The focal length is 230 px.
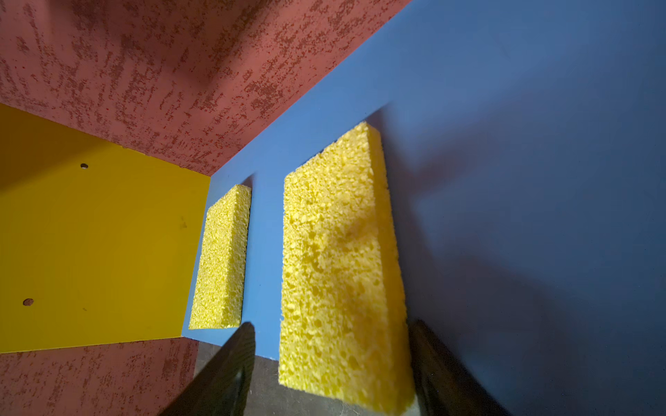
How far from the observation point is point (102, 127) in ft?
1.484

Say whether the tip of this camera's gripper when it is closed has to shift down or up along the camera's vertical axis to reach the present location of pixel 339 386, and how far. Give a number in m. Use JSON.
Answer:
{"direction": "down", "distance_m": 0.018}

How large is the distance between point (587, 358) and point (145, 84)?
0.501m

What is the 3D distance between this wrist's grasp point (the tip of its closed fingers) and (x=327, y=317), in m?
0.013

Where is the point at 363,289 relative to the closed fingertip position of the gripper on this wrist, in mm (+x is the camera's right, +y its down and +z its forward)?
(16, -15, 6)

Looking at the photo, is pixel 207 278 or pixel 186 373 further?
pixel 186 373

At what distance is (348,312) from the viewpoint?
101 millimetres

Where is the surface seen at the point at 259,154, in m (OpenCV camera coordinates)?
(-0.074, -0.048, 0.252)

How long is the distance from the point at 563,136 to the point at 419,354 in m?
0.086

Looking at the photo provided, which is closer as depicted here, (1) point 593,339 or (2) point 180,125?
(1) point 593,339

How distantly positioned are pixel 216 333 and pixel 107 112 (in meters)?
0.436

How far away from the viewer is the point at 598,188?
7.0cm

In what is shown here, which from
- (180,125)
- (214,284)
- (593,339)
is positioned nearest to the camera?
(593,339)

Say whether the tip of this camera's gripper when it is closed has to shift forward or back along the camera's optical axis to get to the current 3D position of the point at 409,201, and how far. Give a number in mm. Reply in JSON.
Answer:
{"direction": "forward", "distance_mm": 21}

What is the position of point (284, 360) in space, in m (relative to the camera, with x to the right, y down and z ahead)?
(-0.022, 0.075, 0.118)

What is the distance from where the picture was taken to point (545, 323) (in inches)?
2.82

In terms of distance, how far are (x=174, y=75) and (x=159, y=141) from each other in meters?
0.212

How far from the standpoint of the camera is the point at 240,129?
1.500 ft

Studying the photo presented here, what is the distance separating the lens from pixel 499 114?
0.095m

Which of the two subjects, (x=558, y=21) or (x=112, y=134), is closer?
(x=558, y=21)

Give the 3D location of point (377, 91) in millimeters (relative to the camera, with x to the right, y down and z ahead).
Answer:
(31, -67, 150)

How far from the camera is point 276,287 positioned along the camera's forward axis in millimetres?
172

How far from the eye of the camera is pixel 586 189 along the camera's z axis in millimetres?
72

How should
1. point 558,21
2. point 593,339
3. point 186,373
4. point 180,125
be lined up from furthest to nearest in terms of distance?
point 186,373
point 180,125
point 558,21
point 593,339

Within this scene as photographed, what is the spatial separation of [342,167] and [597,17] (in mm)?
106

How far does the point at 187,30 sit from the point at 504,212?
1.194 ft

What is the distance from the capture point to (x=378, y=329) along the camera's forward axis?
0.090 metres
